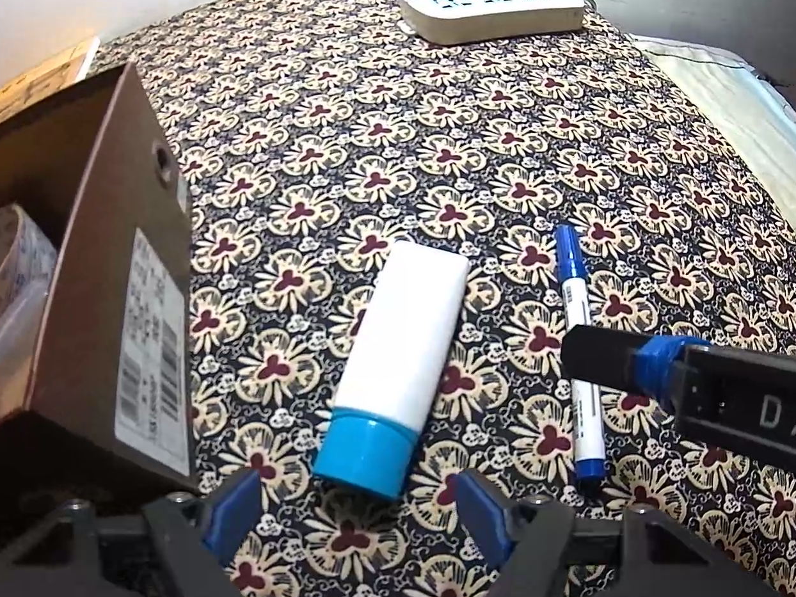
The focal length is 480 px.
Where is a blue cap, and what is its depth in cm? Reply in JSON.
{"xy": [368, 453], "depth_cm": 18.6}
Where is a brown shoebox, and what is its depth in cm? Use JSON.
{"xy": [109, 319], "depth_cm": 15.5}
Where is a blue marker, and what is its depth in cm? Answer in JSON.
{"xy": [586, 421], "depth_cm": 19.1}
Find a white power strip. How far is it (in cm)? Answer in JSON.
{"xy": [493, 3], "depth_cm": 31.5}
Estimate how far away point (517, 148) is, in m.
0.28
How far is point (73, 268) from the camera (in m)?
0.13
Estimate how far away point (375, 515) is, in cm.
19.7
